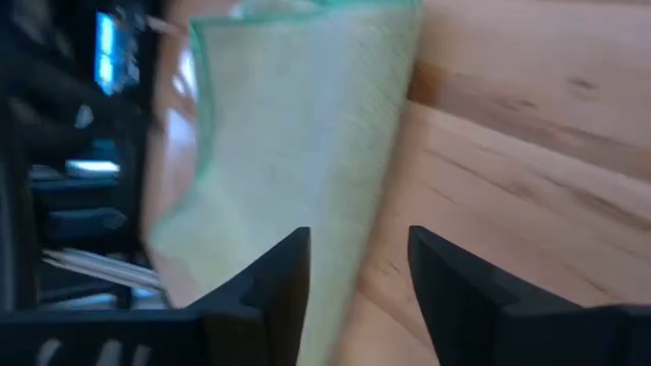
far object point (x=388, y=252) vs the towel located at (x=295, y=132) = towel located at (x=295, y=132)
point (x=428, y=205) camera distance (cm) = 14.4
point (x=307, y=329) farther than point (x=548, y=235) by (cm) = 9.7
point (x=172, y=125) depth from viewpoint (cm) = 38.8
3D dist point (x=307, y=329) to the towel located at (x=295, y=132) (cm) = 12.5
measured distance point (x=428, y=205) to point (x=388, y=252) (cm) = 3.3
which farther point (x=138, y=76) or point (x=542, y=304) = point (x=138, y=76)
